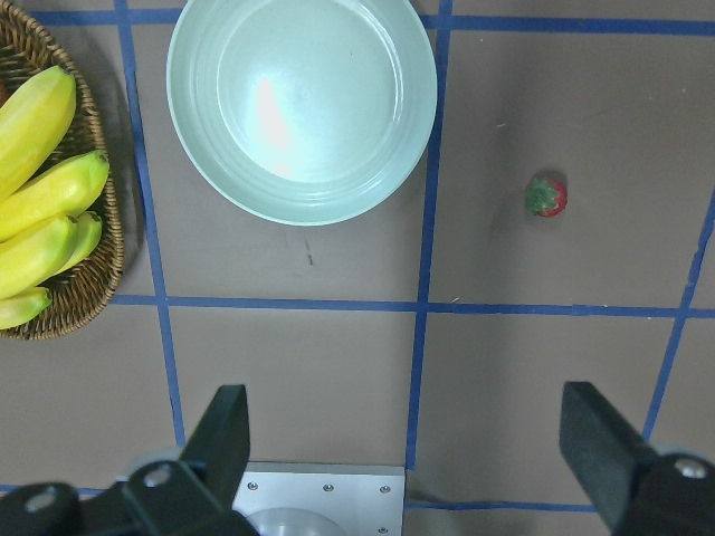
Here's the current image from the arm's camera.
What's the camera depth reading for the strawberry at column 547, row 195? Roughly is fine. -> approximately 41 cm
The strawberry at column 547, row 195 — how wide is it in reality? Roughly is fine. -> approximately 3 cm
